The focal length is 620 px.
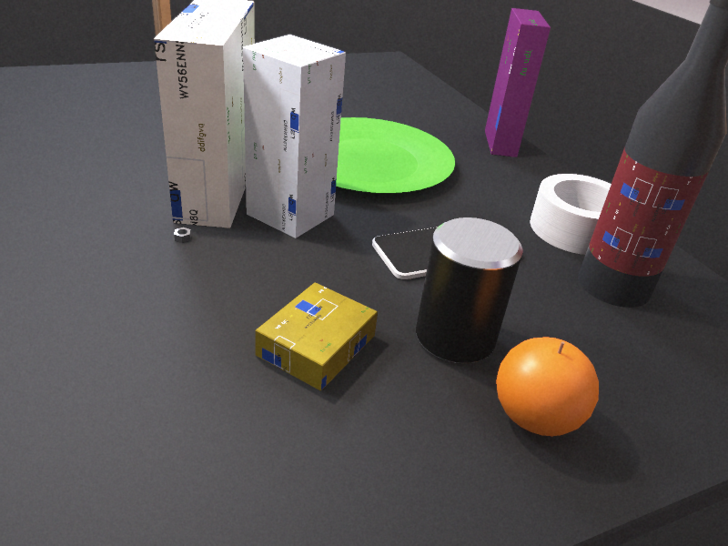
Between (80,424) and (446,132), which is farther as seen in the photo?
(446,132)

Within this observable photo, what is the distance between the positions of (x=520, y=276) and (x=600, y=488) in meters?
0.26

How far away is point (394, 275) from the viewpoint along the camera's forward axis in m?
0.64

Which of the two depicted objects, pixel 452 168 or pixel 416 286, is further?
pixel 452 168

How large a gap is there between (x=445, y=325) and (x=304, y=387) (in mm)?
128

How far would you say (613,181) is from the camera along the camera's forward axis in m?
0.60

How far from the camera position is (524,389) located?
45.7 cm

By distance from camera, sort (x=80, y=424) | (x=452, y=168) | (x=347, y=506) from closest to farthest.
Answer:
(x=347, y=506)
(x=80, y=424)
(x=452, y=168)

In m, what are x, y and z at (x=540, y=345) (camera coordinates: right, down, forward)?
(0.134, 0.055, 0.473)

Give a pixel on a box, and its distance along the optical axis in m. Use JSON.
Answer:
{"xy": [516, 81], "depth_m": 0.847}

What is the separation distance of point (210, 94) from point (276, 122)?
0.07 metres

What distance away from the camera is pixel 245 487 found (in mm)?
428

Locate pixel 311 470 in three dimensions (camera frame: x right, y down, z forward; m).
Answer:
(-0.037, 0.141, 0.444)

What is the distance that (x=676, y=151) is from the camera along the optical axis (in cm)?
53.9

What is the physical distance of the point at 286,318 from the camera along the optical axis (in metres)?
0.53

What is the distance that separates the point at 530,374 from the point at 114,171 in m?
0.57

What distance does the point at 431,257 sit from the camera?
0.51 meters

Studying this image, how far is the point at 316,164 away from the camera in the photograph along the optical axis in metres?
0.66

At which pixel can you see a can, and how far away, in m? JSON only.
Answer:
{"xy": [467, 288], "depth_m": 0.496}
